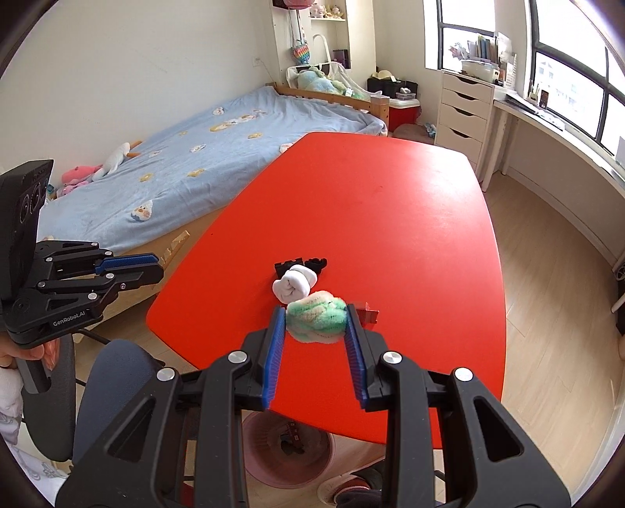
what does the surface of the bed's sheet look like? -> it's light blue with little cartoon animal prints scattered on it.
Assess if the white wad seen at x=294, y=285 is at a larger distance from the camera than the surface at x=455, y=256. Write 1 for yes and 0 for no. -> 0
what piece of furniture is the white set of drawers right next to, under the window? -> a white desk
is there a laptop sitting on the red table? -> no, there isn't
